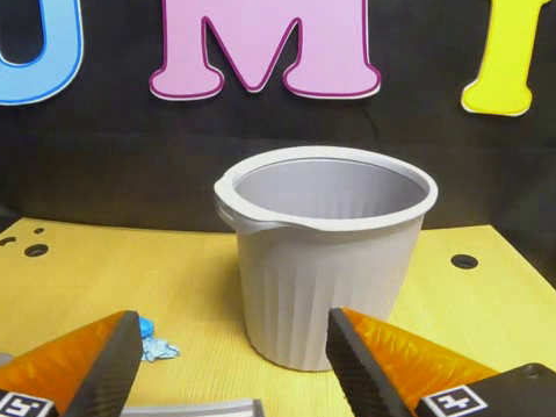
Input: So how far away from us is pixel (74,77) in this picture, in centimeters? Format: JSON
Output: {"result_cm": 44.6}
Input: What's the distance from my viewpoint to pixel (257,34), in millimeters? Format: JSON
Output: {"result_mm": 409}
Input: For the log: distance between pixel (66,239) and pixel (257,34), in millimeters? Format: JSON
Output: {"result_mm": 544}
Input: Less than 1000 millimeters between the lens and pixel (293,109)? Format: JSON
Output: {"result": true}
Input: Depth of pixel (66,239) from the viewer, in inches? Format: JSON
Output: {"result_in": 24.9}
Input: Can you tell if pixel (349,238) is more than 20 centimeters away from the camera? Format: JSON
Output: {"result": true}
